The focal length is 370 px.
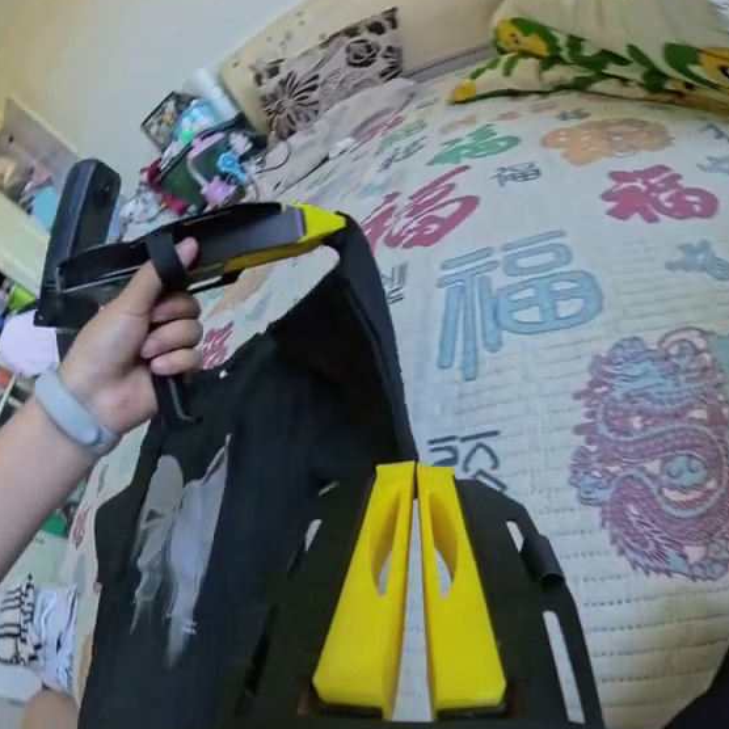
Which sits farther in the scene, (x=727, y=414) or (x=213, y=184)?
(x=213, y=184)

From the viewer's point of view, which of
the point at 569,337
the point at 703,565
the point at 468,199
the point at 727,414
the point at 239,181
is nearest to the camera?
the point at 703,565

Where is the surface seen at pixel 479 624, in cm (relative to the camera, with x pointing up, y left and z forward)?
(-4.9, -2.2, 5.5)

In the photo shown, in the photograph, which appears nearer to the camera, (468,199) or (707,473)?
(707,473)

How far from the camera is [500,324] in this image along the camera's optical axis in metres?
0.330

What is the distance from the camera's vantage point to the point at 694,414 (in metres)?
0.186

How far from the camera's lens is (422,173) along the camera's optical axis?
68.3cm

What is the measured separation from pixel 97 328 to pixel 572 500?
330 mm

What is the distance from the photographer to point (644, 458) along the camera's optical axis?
7.45 inches

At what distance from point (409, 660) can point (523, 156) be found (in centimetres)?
68.6

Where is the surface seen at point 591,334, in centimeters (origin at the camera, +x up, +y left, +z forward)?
(3.4, -18.3, 27.1)

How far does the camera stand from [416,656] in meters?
0.186

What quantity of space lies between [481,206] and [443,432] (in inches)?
13.97

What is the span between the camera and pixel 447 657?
5.0 centimetres

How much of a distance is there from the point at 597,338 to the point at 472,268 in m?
0.177

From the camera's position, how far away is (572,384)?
25.3 centimetres

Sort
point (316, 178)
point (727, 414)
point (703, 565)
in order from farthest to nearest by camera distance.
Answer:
point (316, 178)
point (727, 414)
point (703, 565)

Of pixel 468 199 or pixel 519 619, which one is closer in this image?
pixel 519 619

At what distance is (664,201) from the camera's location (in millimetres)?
328

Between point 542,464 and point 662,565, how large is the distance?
0.348 feet

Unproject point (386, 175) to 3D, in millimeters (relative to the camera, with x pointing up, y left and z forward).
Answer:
(427, -36, 798)

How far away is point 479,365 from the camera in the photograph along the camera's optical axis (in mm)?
314

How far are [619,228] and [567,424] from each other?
25.1 cm
